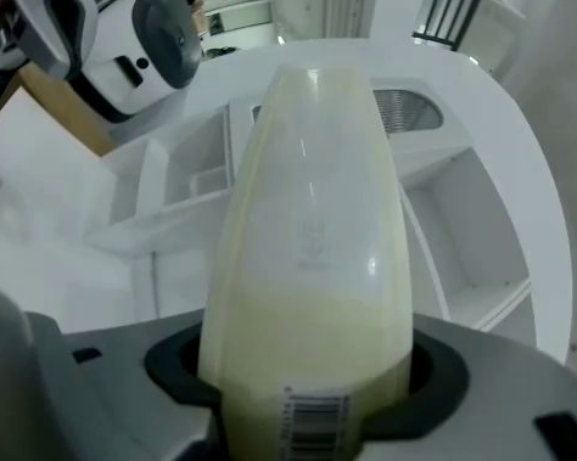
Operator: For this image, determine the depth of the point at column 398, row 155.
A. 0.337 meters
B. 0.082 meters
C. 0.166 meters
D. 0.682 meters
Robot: A
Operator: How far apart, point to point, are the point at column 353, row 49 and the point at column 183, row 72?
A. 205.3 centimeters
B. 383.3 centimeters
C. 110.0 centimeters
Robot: C
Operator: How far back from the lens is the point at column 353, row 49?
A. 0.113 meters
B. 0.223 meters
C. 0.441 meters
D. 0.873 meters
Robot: D
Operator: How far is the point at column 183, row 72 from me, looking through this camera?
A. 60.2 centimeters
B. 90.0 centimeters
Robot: A
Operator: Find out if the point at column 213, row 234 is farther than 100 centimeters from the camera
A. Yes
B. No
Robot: B
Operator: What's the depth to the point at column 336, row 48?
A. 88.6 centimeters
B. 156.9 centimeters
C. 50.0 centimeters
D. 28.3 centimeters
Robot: A
